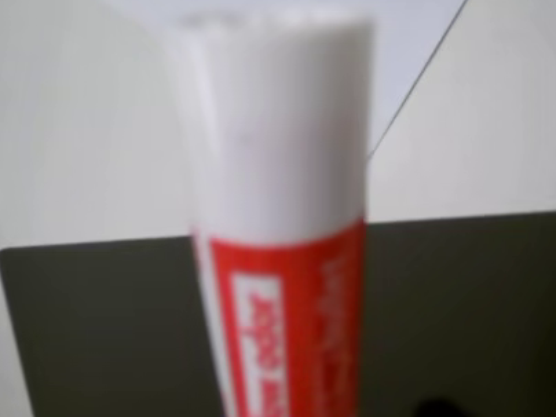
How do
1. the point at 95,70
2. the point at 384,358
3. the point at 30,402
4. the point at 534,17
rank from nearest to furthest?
the point at 534,17 < the point at 384,358 < the point at 95,70 < the point at 30,402

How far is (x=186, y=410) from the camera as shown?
286 millimetres

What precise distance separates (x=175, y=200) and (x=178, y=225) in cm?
1.4

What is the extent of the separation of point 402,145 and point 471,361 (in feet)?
0.334

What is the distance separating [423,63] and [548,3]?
4.9 centimetres

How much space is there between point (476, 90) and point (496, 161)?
1.18 inches

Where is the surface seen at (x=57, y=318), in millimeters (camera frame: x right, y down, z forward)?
(-143, 71, 317)

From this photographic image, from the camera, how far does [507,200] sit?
192 mm

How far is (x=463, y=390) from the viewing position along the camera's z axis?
0.213 metres

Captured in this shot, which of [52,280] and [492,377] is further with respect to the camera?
[52,280]

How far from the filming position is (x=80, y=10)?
26.2cm

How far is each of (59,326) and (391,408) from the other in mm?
216

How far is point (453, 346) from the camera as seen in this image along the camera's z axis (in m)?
0.211

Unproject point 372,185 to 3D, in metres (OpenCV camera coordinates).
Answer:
(0.043, -0.011, 0.215)

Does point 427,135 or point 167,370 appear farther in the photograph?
point 167,370

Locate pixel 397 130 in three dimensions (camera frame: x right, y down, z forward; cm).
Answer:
(5.2, -3.4, 20.6)

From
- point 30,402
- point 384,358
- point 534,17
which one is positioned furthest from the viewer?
point 30,402

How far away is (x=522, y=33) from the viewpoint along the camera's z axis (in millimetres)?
180

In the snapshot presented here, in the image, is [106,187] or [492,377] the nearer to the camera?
[492,377]

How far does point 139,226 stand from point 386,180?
0.472ft

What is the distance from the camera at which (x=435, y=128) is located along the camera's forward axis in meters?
0.199

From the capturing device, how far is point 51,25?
0.896ft

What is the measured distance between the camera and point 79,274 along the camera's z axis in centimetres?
30.2
